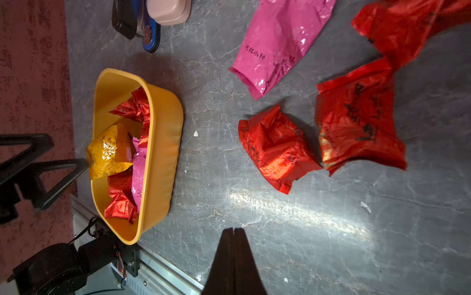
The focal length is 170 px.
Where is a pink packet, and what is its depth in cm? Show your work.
Position in the image: (278, 43)
Edge pixels: (251, 20), (304, 55)
Apparent size = √((304 − 251)² + (55 − 20)²) = 64 px
Real size ≈ 6.2 cm
Distance from the camera = focal length × real size / apparent size = 170 × 6.2 / 64 = 16.5 cm
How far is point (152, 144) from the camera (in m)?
0.21
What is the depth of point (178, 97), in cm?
27.1
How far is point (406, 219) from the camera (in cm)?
14.3
